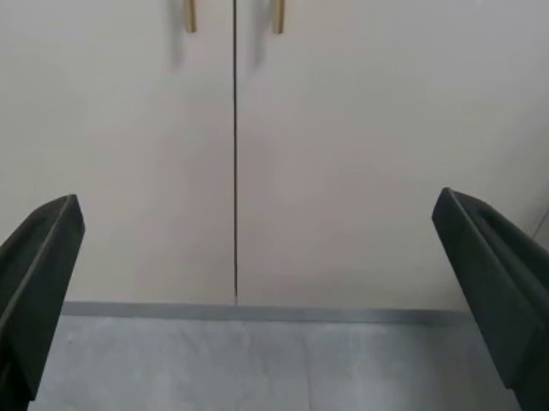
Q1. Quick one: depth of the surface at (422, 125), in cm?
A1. 57.8 centimeters

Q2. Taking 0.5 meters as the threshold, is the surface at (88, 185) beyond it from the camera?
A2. yes

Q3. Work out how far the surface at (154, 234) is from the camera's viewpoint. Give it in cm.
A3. 68.4 centimeters

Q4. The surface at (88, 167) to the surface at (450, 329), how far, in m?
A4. 0.737 meters

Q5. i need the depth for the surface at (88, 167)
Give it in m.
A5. 0.598 meters

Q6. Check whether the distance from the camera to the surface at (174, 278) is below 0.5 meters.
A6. no

